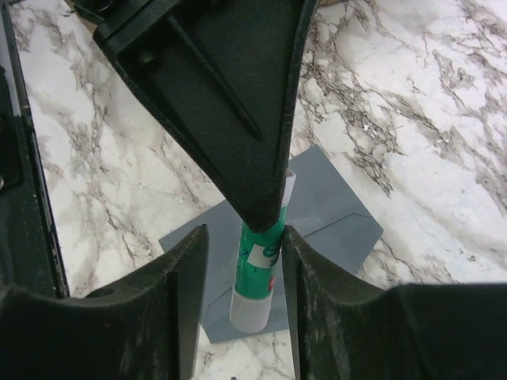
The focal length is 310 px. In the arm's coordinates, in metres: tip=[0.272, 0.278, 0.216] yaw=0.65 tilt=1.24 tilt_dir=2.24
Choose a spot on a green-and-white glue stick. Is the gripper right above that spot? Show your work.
Green-and-white glue stick: at (259, 248)
Going straight down, the gripper lands at: (243, 232)
Offset right in the picture ≈ 0.009 m
Offset up in the picture ≈ -0.010 m
Picture right, in the arm's axes = (cos(yaw), sin(yaw)) = (cos(0.65), sin(0.65)) = (0.796, 0.605)
Picture up, in the arm's axes = (-sin(yaw), cos(yaw)) = (-0.605, 0.796)
Move = offset right · picture right + offset up · picture up = 0.009 · (0.796, 0.605) + (-0.010) · (-0.605, 0.796) = (0.013, -0.003) m
Goal = tip + move = (0.272, 0.278) + (0.013, -0.003) = (0.285, 0.275) m
Distance to move = √(0.013² + (-0.003)²) = 0.013 m
Lined up (within 0.02 m)? 0.013 < 0.02, so yes
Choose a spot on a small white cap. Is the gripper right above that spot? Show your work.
Small white cap: at (249, 316)
Going straight down, the gripper lands at: (243, 232)
Offset right in the picture ≈ 0.002 m
Offset up in the picture ≈ -0.037 m
Picture right, in the arm's axes = (cos(yaw), sin(yaw)) = (cos(0.65), sin(0.65)) = (0.796, 0.605)
Picture up, in the arm's axes = (-sin(yaw), cos(yaw)) = (-0.605, 0.796)
Move = offset right · picture right + offset up · picture up = 0.002 · (0.796, 0.605) + (-0.037) · (-0.605, 0.796) = (0.024, -0.028) m
Goal = tip + move = (0.272, 0.278) + (0.024, -0.028) = (0.296, 0.250) m
Distance to move = √(0.024² + (-0.028)²) = 0.037 m
Lined up (within 0.02 m)? 0.037 ≥ 0.02, so no
